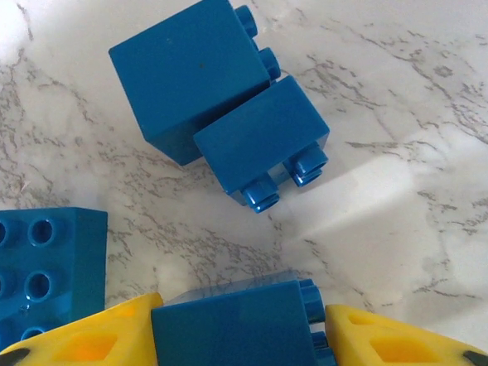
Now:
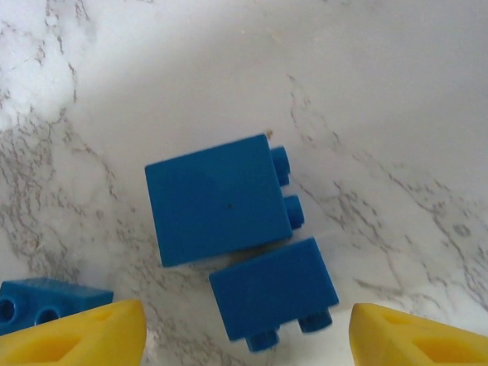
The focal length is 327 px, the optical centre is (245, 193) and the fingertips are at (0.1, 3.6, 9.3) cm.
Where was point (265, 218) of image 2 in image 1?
[239, 68]
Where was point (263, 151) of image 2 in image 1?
[225, 6]
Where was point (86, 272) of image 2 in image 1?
[76, 200]
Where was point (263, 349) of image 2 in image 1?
[265, 200]
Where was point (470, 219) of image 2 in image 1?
[449, 58]
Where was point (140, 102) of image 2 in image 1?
[98, 24]
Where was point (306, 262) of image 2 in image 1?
[288, 98]
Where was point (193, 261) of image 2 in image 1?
[176, 123]
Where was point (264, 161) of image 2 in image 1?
[227, 15]
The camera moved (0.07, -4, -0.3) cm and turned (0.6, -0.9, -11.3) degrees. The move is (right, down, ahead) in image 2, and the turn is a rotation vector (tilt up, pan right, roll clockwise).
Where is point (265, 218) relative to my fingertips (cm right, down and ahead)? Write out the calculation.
In image 1: (239, 68)
Lens distortion: small
Corrected for the turn = (239, 68) rotated by (-0.6, 0.9, 11.3) degrees = (268, 74)
Parallax in y = 74 - 218 = -144 px
Pixels from centre = 74 - 193 = -119 px
Depth = (focal length * move down - pixels from centre * move ahead) / parallax = (327 * (-4) - (-119) * (-0.3)) / (-144) = (-1308 - 35.7) / (-144) = -1343.7 / (-144) = 9.3 cm
Right of the camera = (x - centre x) * depth / focal length = (265 - 245) * 9.3 / 327 = 0.6 cm
Down from the camera = (y - centre y) * depth / focal length = (218 - 193) * 9.3 / 327 = 0.7 cm
Offset = (right, down, depth) - fingertips = (0.6, 0.7, 9.3) - (0.1, 3.6, 9.3) = (0.5, -2.9, 0.0) cm
Between the fingers? no
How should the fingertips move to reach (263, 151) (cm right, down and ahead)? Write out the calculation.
In image 1: (225, 6)
Lens distortion: small
Corrected for the turn = (225, 6) rotated by (-0.6, 0.9, 11.3) degrees = (267, 11)
Parallax in y = 11 - 151 = -140 px
Pixels from centre = 11 - 193 = -182 px
Depth = (focal length * move down - pixels from centre * move ahead) / parallax = (327 * (-4) - (-182) * (-0.3)) / (-140) = (-1308 - 54.6) / (-140) = -1362.6 / (-140) = 9.7 cm
Right of the camera = (x - centre x) * depth / focal length = (263 - 245) * 9.7 / 327 = 0.5 cm
Down from the camera = (y - centre y) * depth / focal length = (151 - 193) * 9.7 / 327 = -1.2 cm
Offset = (right, down, depth) - fingertips = (0.5, -1.2, 9.7) - (0.1, 3.6, 9.3) = (0.4, -4.8, 0.4) cm
Between the fingers? no
